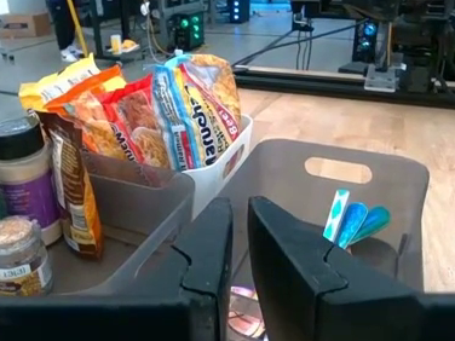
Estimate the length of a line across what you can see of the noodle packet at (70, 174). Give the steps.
Physical span ≈ 12.3 cm
Edges: (59, 116), (87, 257)
Span in the image = √((87 - 59)² + (257 - 116)²) = 144 px
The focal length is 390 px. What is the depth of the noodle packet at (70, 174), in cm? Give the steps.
Distance = focal length × physical span / span in the image = 390 × 12.3 / 144 = 33.3 cm
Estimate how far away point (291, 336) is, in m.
0.07
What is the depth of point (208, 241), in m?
0.08
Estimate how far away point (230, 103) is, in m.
0.38
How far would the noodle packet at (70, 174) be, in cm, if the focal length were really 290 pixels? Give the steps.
Distance = focal length × physical span / span in the image = 290 × 12.3 / 144 = 24.8 cm
